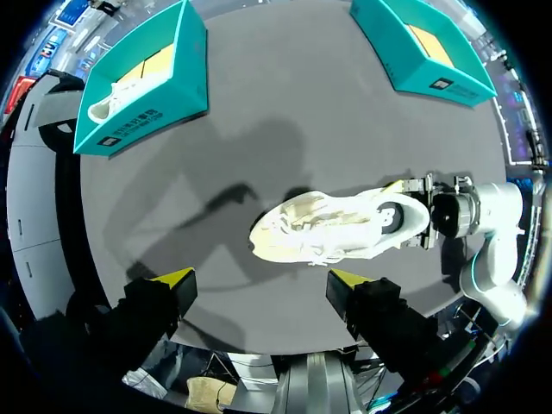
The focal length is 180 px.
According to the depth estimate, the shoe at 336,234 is 23.6 cm from the camera.
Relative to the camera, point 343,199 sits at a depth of 25.4 cm.
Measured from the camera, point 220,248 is 35.4 cm away.
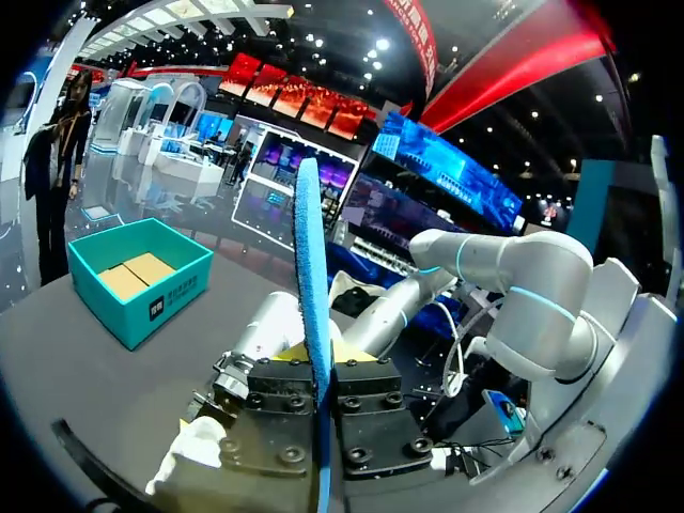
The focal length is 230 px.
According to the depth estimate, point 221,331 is 54.1 cm from the camera.
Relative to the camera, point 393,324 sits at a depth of 47.2 cm.
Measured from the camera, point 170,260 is 63.5 cm away.
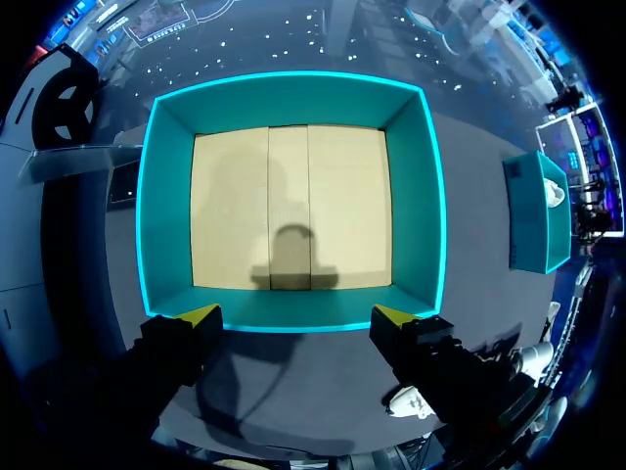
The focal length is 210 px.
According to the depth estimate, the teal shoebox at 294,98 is 24.5 cm from the camera.
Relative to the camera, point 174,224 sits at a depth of 27.7 cm.
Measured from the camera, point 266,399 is 34.0 cm away.
